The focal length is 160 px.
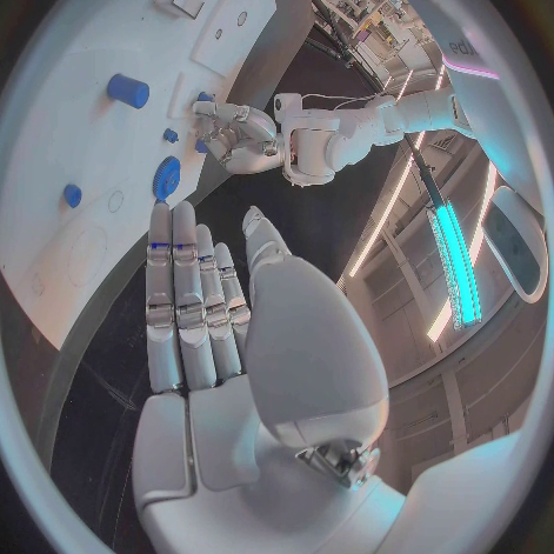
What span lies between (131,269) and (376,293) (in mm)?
3202

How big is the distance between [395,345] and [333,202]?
2317 millimetres

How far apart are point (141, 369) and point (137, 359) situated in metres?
0.043

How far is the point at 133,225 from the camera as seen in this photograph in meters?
0.178

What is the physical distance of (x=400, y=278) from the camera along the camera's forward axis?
7.564 ft

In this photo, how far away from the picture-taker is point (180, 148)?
0.679 ft

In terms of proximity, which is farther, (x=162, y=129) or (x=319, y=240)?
(x=319, y=240)

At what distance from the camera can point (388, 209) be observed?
2011 mm

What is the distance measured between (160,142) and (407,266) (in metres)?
2.776

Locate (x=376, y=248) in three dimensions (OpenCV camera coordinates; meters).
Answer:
(1.864, -0.419, 2.609)

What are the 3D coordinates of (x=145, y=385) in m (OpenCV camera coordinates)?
(-0.572, 0.382, 0.483)

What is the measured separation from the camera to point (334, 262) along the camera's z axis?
1379mm

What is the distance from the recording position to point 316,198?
3.686 ft

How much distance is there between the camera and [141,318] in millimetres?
570

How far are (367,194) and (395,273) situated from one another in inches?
73.31

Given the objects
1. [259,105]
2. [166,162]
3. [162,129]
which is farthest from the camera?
[259,105]

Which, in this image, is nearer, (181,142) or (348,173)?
(181,142)

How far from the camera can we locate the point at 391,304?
2434 mm

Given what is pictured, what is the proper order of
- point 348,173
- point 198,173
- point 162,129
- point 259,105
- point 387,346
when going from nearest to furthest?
point 162,129 < point 198,173 < point 259,105 < point 348,173 < point 387,346

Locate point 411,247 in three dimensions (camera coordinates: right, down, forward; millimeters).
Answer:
(2475, -430, 2306)

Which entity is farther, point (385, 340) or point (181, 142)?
point (385, 340)

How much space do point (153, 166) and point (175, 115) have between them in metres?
0.066

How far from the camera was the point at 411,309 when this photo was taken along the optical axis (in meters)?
2.154
